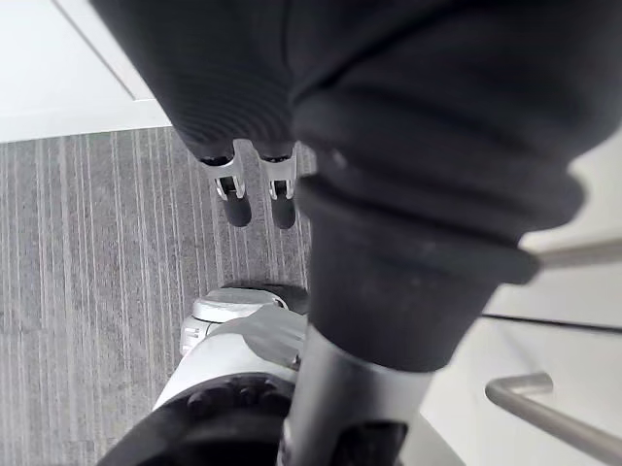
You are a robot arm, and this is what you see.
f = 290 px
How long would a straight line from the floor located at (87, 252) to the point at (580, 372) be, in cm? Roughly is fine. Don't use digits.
Seventy-one centimetres.
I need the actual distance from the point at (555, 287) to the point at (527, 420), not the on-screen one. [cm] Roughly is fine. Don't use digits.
Seven centimetres.
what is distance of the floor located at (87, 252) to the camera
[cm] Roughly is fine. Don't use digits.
Fifty-six centimetres.
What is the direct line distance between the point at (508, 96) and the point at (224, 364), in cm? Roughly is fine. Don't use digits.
Fourteen centimetres.
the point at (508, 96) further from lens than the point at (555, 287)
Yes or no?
No.
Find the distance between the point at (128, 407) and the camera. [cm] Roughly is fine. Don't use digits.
Fifty-four centimetres.
